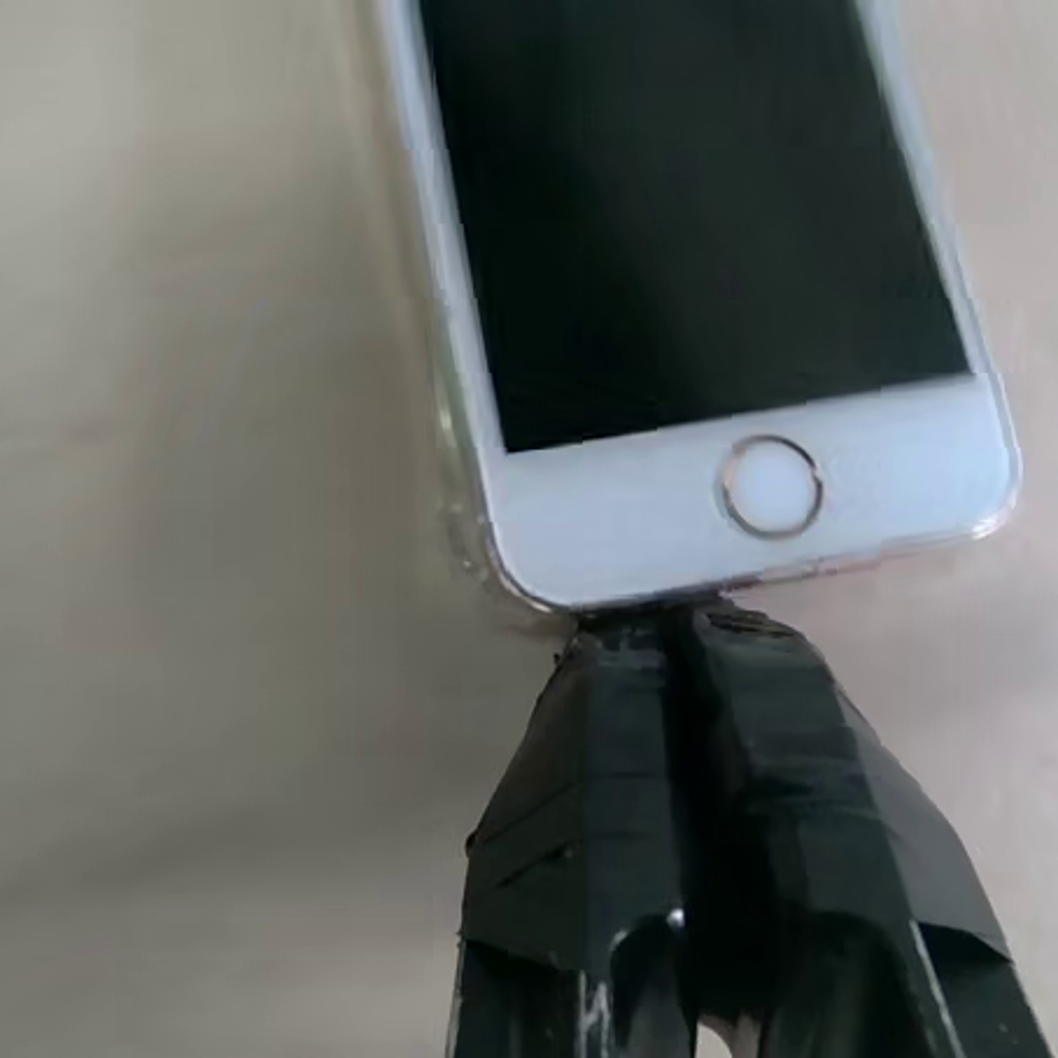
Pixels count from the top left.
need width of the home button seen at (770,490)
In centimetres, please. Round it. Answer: About 1 cm across.
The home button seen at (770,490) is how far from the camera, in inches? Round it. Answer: It's 4 in away.
